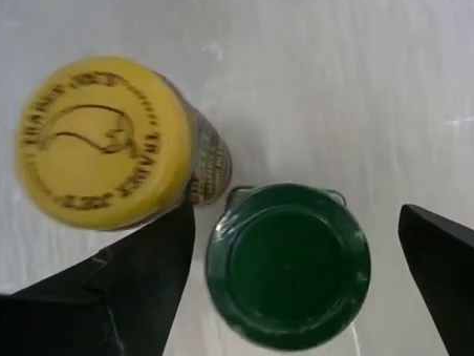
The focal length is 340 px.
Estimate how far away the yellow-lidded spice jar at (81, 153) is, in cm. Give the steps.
Actual span ≈ 4.8 cm
Opposite edges: (18, 176), (192, 113)
Span in the image = √((192 - 18)² + (176 - 113)²) = 185 px
Depth = focal length × actual span / span in the image = 340 × 4.8 / 185 = 8.8 cm
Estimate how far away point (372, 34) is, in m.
0.20
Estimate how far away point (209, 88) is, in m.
0.20
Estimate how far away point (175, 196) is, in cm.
9.4
